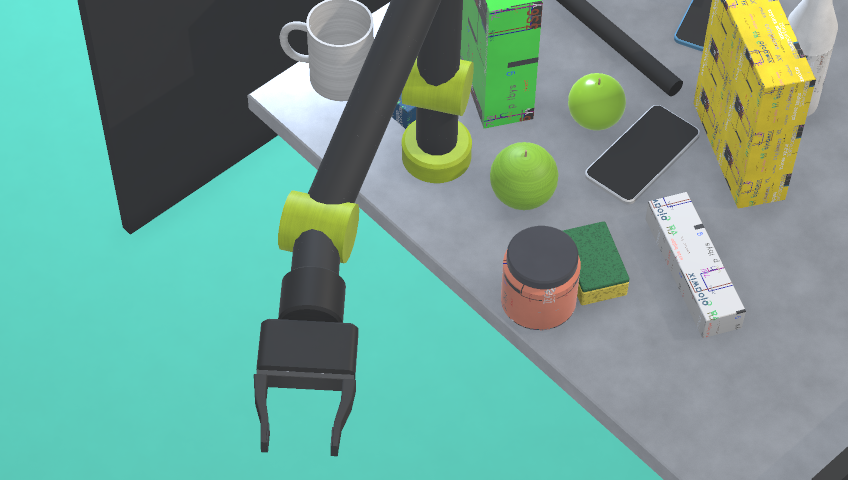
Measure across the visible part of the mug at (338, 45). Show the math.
Actual size: about 9.8 cm
Endpoints: (309, 68), (372, 19)
Size in the image = sqrt((372 - 309)^2 + (68 - 19)^2) = 80 px
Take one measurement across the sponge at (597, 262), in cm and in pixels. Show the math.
Actual size: about 9.2 cm
Endpoints: (589, 225), (606, 299)
Size in the image = sqrt((606 - 589)^2 + (299 - 225)^2) = 76 px
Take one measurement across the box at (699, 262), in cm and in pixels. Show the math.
Actual size: about 5.6 cm
Endpoints: (672, 275), (716, 254)
Size in the image = sqrt((716 - 672)^2 + (275 - 254)^2) = 49 px
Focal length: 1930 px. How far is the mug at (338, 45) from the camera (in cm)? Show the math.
Distance = focal length * actual size / size in the image = 1930 * 9.8 / 80 = 236.4 cm
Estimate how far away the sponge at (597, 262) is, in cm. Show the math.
Distance = focal length * actual size / size in the image = 1930 * 9.2 / 76 = 233.6 cm
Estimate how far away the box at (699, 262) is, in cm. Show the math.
Distance = focal length * actual size / size in the image = 1930 * 5.6 / 49 = 220.6 cm
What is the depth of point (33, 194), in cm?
310.8
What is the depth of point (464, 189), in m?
2.316
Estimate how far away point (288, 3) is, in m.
2.971
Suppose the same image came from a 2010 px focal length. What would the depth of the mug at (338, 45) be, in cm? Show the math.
Distance = focal length * actual size / size in the image = 2010 * 9.8 / 80 = 246.2 cm
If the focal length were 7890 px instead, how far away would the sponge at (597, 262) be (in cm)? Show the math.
Distance = focal length * actual size / size in the image = 7890 * 9.2 / 76 = 955.1 cm
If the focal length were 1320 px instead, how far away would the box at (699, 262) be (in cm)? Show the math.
Distance = focal length * actual size / size in the image = 1320 * 5.6 / 49 = 150.9 cm
